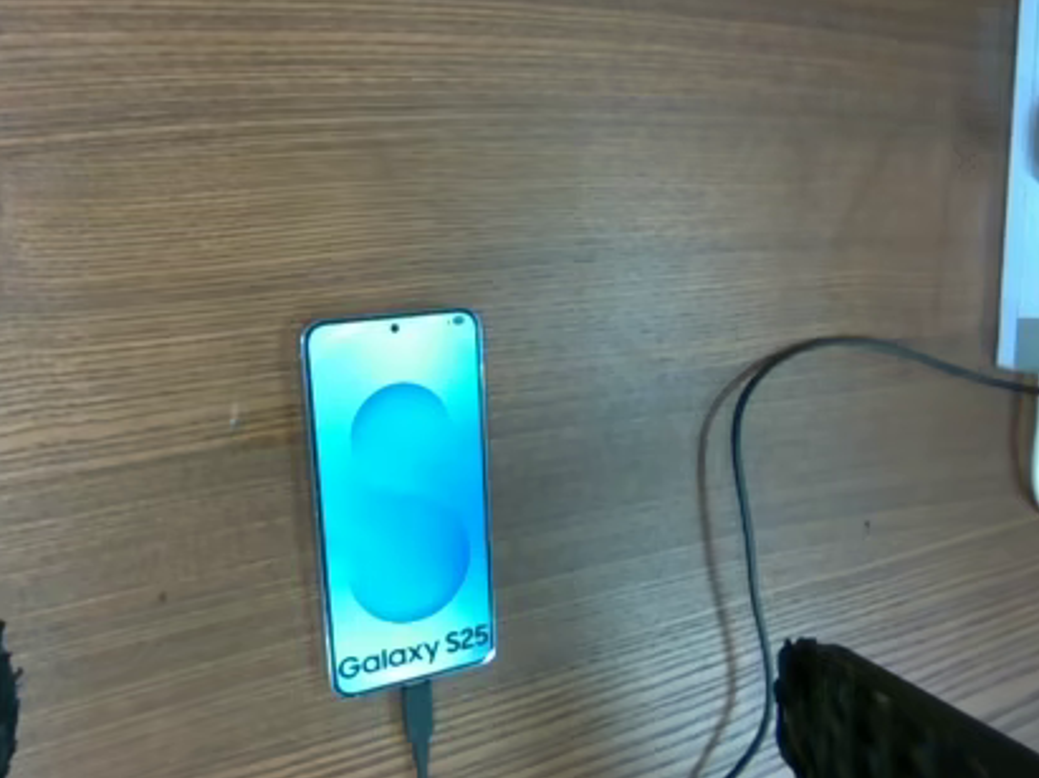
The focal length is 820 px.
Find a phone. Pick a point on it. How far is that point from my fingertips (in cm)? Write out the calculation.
Where the fingertips would meet: pixel (405, 681), depth ≈ 9.5 cm
Phone: pixel (393, 365), depth ≈ 30.5 cm
Ahead = object depth - fingertip depth = 30.5 - 9.5 = 21.0 cm
Right of the fingertips ≈ -0.7 cm
Down from the fingertips ≈ -4.4 cm
Total distance = sqrt(ahead^2 + right^2 + down^2) = sqrt(21.0^2 + (-0.7)^2 + (-4.4)^2) = 21.5 cm
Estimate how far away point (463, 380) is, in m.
0.32
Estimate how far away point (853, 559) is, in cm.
43.0
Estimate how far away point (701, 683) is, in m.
0.40
